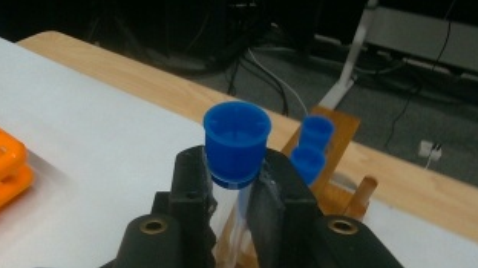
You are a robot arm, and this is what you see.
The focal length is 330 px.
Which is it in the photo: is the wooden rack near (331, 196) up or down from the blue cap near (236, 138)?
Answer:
down
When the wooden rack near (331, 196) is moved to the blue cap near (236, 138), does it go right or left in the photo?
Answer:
left
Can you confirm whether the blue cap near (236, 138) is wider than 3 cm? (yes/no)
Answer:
no
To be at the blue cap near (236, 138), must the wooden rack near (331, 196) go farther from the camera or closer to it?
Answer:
closer
